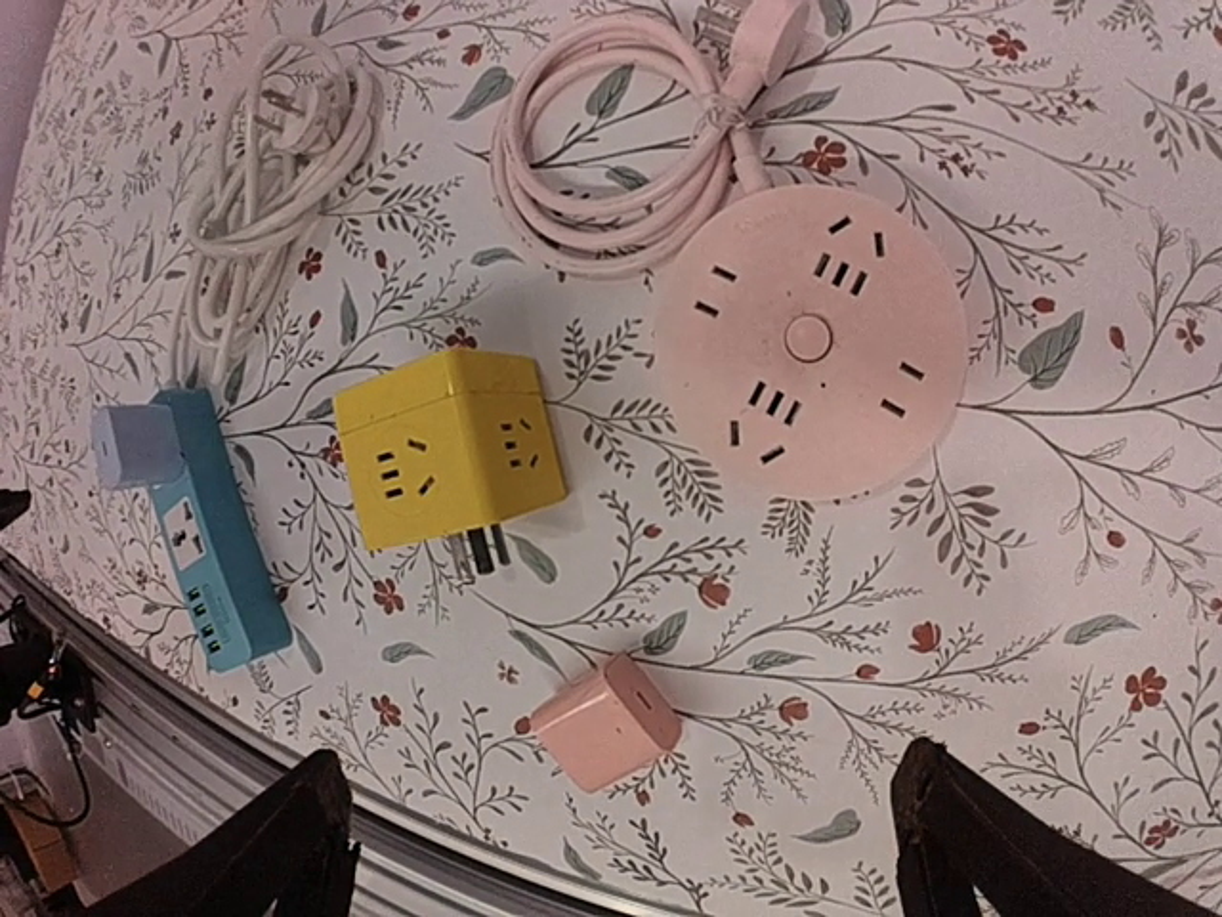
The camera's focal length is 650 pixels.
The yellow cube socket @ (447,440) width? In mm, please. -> 75 millimeters
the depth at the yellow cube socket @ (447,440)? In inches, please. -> 8.0 inches
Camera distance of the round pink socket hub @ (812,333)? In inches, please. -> 7.5 inches
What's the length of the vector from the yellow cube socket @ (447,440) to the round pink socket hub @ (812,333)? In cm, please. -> 11.8 centimeters
